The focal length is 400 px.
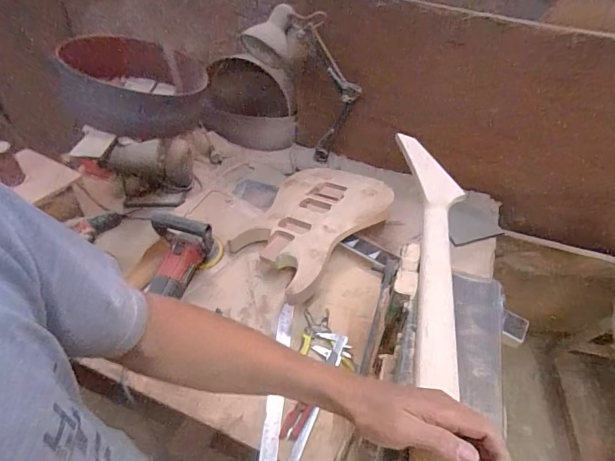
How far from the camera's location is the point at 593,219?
1.137 m

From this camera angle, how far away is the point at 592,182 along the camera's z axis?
1.064m

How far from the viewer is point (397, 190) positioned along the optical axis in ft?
4.031

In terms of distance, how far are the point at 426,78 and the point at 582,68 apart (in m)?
0.329

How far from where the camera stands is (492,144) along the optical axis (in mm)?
1096

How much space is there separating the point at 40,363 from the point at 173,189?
85.3cm

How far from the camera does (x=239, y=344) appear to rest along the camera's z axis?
404mm

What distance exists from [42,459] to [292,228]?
0.728 meters

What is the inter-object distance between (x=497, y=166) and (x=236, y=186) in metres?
0.744

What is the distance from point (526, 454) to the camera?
4.263 feet

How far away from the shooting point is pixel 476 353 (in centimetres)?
50.4

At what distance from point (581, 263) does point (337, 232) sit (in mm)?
715

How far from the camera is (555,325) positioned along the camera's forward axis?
1475 mm

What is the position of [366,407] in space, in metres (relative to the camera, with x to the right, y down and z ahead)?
(0.054, 0.163, 0.368)

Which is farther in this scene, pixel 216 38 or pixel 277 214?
pixel 216 38

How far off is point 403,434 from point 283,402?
38.7 centimetres

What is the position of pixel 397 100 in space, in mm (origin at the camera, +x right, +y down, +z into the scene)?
(243, -353, 1084)

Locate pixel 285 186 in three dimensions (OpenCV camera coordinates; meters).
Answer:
(-0.061, -0.119, 1.091)

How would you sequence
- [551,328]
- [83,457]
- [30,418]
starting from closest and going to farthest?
[30,418], [83,457], [551,328]

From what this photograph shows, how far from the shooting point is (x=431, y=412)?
0.352m

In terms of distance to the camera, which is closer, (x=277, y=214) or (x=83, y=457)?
(x=83, y=457)

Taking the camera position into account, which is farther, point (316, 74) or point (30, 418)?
point (316, 74)

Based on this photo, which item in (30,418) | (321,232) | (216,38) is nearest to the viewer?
(30,418)
